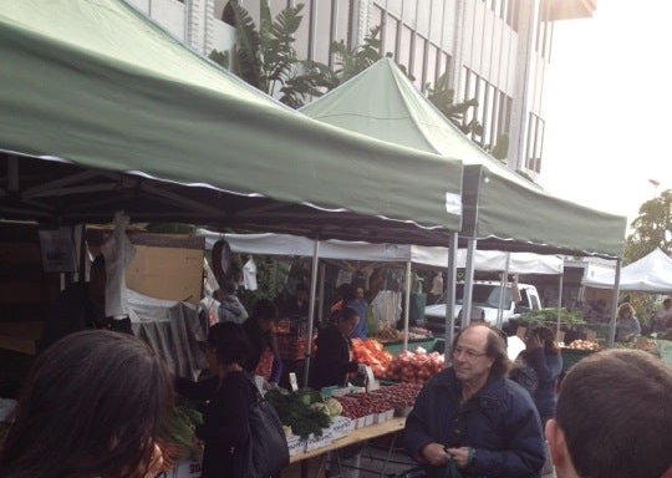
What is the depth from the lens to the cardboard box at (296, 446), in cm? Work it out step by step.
Edges: (295, 434), (295, 456)
Real size across the line of sight ≈ 14.4 cm
Apparent size = 456 - 434 = 22 px
Focal length ≈ 640 px
Depth = focal length · real size / apparent size = 640 · 14.4 / 22 = 418.9 cm
